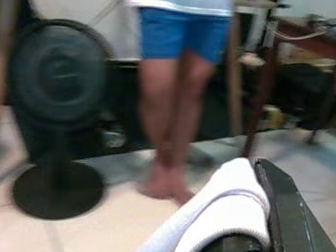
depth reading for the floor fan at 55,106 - 45.4 inches
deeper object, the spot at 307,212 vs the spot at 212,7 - The spot at 212,7
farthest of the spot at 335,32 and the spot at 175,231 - The spot at 335,32
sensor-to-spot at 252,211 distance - 3.0 inches
